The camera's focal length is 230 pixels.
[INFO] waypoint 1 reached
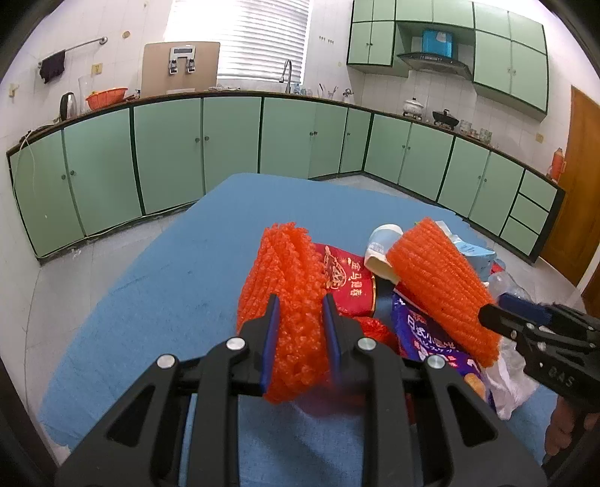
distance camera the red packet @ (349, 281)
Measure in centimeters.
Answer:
23.1cm.
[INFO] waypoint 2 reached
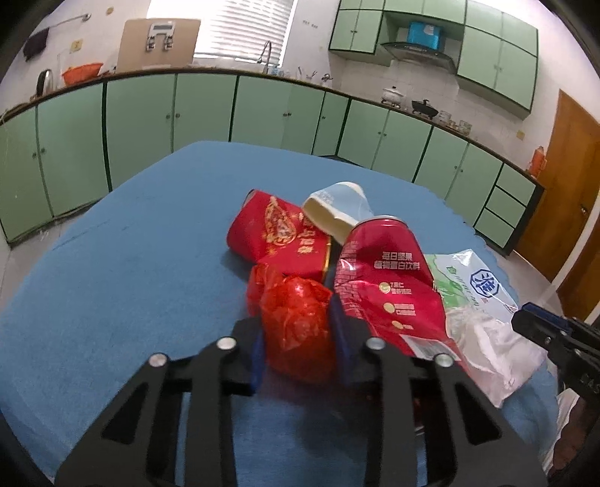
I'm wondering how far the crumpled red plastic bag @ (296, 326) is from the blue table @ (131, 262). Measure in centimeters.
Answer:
15.3cm.
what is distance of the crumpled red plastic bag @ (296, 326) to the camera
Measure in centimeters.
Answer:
9.9cm.
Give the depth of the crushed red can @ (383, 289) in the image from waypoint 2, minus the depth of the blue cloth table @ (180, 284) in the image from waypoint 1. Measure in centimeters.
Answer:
-8.5cm.
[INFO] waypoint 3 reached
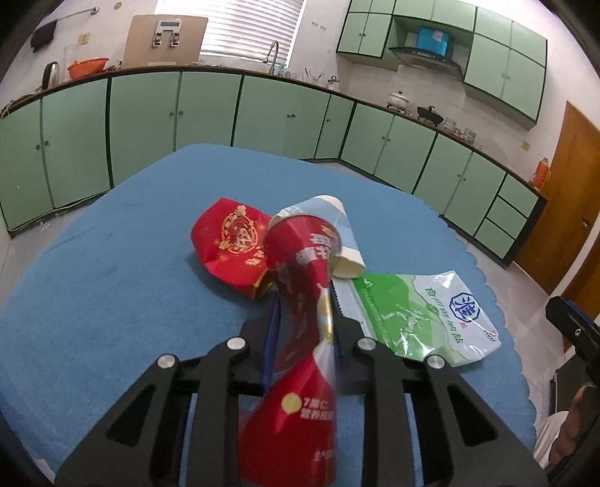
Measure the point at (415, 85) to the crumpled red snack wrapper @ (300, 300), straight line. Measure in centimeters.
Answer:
299.6cm.
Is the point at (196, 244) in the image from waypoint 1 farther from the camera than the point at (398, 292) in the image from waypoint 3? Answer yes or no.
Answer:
Yes.
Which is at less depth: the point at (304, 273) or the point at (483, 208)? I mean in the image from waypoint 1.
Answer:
The point at (304, 273).
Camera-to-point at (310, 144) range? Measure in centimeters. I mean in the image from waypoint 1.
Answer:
182.2cm.
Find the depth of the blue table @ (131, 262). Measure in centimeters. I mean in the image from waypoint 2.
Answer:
15.5cm.
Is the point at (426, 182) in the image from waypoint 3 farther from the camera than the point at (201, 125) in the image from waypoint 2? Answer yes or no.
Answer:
Yes.
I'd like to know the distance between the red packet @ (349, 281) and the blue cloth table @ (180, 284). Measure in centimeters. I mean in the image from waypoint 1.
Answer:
18.3cm.
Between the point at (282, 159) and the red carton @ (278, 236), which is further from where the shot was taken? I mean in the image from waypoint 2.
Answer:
The point at (282, 159).
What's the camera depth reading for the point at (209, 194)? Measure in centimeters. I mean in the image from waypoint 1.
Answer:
42.7cm.
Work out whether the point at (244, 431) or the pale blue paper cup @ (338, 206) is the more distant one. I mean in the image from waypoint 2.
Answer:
The pale blue paper cup @ (338, 206).
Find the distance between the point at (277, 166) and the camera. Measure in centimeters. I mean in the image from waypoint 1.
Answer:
173.1cm.
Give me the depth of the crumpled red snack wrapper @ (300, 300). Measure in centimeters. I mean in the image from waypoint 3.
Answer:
10.9cm.
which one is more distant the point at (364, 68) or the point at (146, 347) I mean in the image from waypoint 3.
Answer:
The point at (364, 68).
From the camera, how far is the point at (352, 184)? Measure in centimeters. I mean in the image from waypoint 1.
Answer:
219.8cm.
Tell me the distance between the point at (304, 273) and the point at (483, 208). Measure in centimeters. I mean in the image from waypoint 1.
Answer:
223.4cm.
